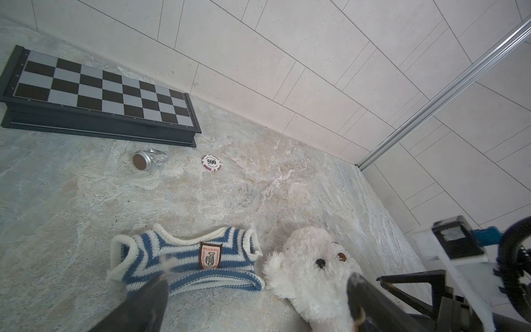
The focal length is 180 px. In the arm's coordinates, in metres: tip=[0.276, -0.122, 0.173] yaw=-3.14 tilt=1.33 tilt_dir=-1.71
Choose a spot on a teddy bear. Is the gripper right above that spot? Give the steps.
Teddy bear: pixel (307, 272)
Going straight down, the gripper lands: below the image
Gap right in the image: about 0.147 m
Gap up in the image: about 0.073 m
Image right, in the arm's axes = (cos(yaw), sin(yaw)) = (cos(-3.14), sin(-3.14)) = (-1.000, -0.002)
Image up, in the arm's axes = (-sin(yaw), cos(yaw)) = (0.002, -1.000)
Move = gap right * image right + gap up * image up = 0.147 * (-1.000, -0.002) + 0.073 * (0.002, -1.000) = (-0.147, -0.073) m
New position = tip + move = (0.276, -0.122) + (-0.147, -0.073) = (0.129, -0.195) m
Length of the move = sqrt((-0.147)^2 + (-0.073)^2) = 0.164 m
Lined up (within 0.02 m)? 0.164 >= 0.02, so no
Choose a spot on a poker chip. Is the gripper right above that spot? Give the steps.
Poker chip: pixel (211, 161)
Going straight down, the gripper lands: below the image
Gap right in the image: about -0.013 m
Gap up in the image: about 0.265 m
Image right, in the arm's axes = (cos(yaw), sin(yaw)) = (cos(-3.14), sin(-3.14)) = (-1.000, -0.002)
Image up, in the arm's axes = (-sin(yaw), cos(yaw)) = (0.002, -1.000)
Move = gap right * image right + gap up * image up = -0.013 * (-1.000, -0.002) + 0.265 * (0.002, -1.000) = (0.014, -0.265) m
New position = tip + move = (0.276, -0.122) + (0.014, -0.265) = (0.290, -0.387) m
Length of the move = sqrt(0.014^2 + (-0.265)^2) = 0.265 m
Lined up (within 0.02 m)? 0.265 >= 0.02, so no
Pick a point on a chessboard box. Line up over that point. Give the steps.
Chessboard box: pixel (36, 115)
Going straight down, the gripper lands: below the image
Gap right in the image: about -0.245 m
Gap up in the image: about 0.196 m
Image right, in the arm's axes = (cos(yaw), sin(yaw)) = (cos(-3.14), sin(-3.14)) = (-1.000, -0.002)
Image up, in the arm's axes = (-sin(yaw), cos(yaw)) = (0.002, -1.000)
Move = gap right * image right + gap up * image up = -0.245 * (-1.000, -0.002) + 0.196 * (0.002, -1.000) = (0.245, -0.196) m
New position = tip + move = (0.276, -0.122) + (0.245, -0.196) = (0.521, -0.318) m
Length of the move = sqrt(0.245^2 + (-0.196)^2) = 0.314 m
Lined up before the move (within 0.02 m)? 0.314 >= 0.02, so no
